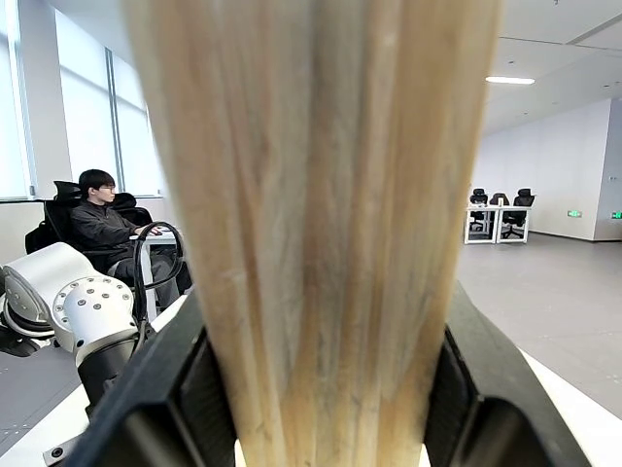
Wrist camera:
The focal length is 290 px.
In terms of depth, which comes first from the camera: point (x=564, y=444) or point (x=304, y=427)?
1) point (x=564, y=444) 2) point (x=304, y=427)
1) point (x=564, y=444)
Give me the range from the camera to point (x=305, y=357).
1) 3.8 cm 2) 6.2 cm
2) 6.2 cm
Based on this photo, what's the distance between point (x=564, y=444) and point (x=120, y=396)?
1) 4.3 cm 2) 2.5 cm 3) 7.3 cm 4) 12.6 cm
3) 7.3 cm
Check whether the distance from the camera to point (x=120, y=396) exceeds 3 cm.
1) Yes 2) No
1) Yes
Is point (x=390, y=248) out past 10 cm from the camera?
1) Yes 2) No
2) No
